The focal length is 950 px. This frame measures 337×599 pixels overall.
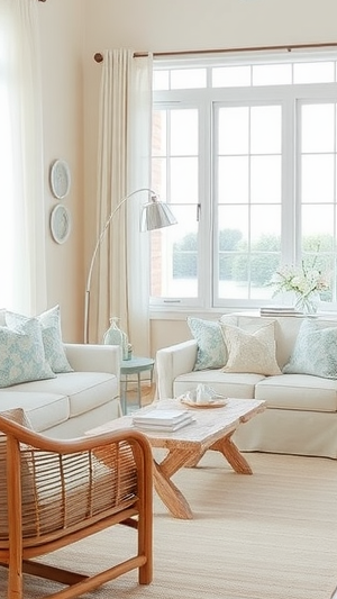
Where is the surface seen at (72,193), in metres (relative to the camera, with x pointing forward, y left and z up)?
(7.68, 0.77, 0.85)

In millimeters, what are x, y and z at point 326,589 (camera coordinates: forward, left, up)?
(3402, -565, -1037)

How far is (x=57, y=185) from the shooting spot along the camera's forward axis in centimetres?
733

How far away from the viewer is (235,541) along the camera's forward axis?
396 centimetres

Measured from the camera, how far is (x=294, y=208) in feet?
24.6

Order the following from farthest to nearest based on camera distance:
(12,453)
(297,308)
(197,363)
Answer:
(297,308) > (197,363) > (12,453)

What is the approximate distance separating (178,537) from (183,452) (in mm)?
404

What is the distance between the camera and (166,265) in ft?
25.7

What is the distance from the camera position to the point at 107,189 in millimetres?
7696

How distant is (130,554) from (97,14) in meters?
5.25

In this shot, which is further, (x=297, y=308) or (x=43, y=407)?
(x=297, y=308)

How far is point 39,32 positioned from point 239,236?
2220mm

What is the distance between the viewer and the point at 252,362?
19.0 feet

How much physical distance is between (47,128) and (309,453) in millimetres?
3297

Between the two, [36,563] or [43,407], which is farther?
[43,407]

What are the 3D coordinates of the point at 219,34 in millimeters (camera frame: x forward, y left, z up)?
(7463, -402, 2086)

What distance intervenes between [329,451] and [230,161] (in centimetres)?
307

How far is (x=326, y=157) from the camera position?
742 cm

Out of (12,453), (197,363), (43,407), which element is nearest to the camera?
(12,453)

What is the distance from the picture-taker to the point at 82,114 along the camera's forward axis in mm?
7871

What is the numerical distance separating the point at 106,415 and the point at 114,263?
2.29m

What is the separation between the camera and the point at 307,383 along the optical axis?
5.48 metres

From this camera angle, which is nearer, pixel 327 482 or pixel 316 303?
pixel 327 482
